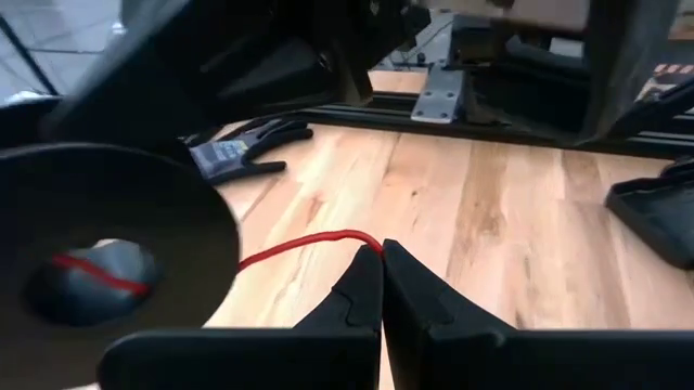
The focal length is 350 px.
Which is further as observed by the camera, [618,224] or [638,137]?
[638,137]

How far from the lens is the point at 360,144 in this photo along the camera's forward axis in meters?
0.462

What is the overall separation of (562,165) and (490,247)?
0.500 ft

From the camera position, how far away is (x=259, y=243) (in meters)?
0.356

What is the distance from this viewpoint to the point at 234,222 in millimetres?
92

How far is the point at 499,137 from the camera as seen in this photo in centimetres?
42.7

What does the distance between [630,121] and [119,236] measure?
0.460 meters

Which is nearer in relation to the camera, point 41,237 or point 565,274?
point 41,237

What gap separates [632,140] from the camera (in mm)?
380

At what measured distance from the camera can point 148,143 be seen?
0.091m

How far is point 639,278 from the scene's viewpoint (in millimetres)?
280

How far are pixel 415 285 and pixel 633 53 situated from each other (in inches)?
2.14

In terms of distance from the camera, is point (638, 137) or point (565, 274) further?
point (638, 137)

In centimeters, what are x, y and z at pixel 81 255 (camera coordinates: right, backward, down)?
(-6.3, -8.2, 1.3)

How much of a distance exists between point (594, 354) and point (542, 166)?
16.02 inches

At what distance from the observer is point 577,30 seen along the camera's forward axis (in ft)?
0.184

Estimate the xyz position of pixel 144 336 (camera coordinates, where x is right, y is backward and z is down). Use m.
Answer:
(-0.020, -0.034, 0.013)
